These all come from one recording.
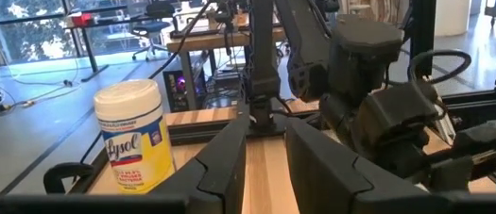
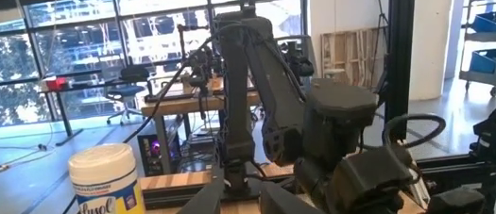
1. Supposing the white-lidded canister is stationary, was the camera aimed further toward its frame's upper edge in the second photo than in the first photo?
yes
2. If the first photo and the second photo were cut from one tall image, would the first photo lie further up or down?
down
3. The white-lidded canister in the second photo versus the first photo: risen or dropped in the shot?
dropped
